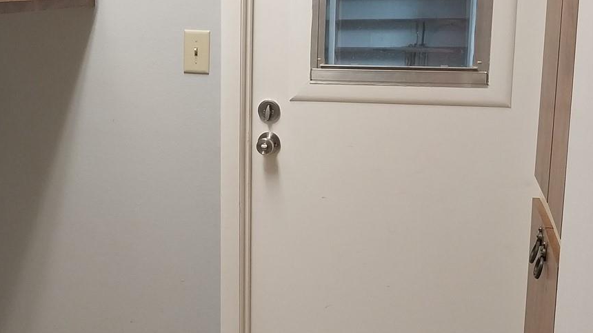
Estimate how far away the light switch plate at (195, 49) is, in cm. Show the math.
Edge pixels: (197, 30), (196, 74)
True span: about 12.3 cm
Apparent span = sqrt((197 - 196)^2 + (74 - 30)^2) = 44 px
Focal length: about 830 px
Depth = focal length * true span / apparent span = 830 * 12.3 / 44 = 232.0 cm
